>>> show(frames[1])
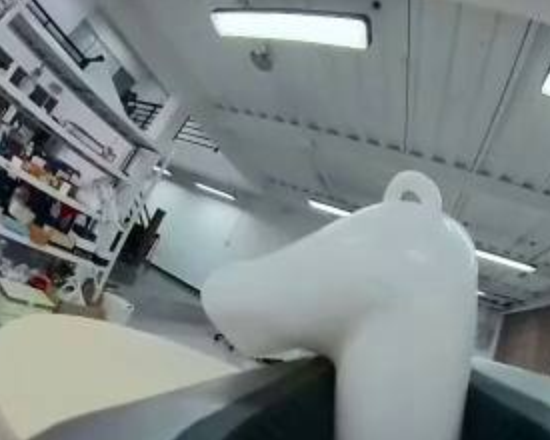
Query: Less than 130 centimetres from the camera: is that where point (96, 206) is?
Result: No.
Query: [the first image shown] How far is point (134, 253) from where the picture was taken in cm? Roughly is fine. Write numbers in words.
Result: Five hundred ninety-four centimetres.
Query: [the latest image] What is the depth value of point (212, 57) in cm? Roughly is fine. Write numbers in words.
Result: Two hundred ninety-nine centimetres.
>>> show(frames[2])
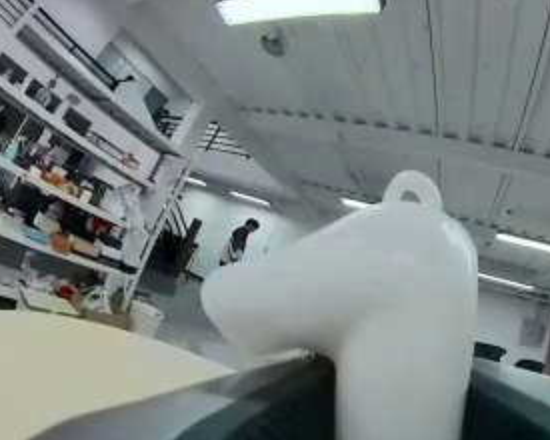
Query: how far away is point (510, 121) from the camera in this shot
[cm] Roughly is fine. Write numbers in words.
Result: One hundred seventy-six centimetres.
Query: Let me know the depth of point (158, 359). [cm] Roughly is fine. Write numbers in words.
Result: Ninety-seven centimetres.
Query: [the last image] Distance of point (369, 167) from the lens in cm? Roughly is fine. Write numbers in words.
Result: Three hundred seventy-three centimetres.
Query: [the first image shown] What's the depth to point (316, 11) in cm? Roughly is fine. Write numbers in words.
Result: One hundred forty-eight centimetres.
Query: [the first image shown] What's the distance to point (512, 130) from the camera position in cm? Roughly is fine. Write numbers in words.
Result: One hundred seventy-five centimetres.
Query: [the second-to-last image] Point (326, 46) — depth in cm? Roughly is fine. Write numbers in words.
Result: Two hundred ten centimetres.
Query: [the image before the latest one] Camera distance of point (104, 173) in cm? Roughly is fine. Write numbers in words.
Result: Two hundred ninety-five centimetres.
